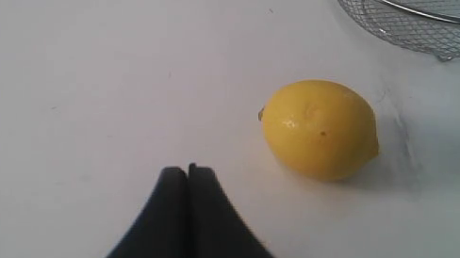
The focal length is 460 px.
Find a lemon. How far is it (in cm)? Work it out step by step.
Location: (320, 128)
Opposite edges: (268, 143), (375, 116)
Size in pixels = √((375 - 268)² + (143 - 116)²) = 110 px
True size ≈ 5.8 cm
Depth = focal length · true size / size in pixels = 460 · 5.8 / 110 = 24.3 cm
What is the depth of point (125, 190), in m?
0.263
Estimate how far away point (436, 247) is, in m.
0.237
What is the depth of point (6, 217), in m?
0.251
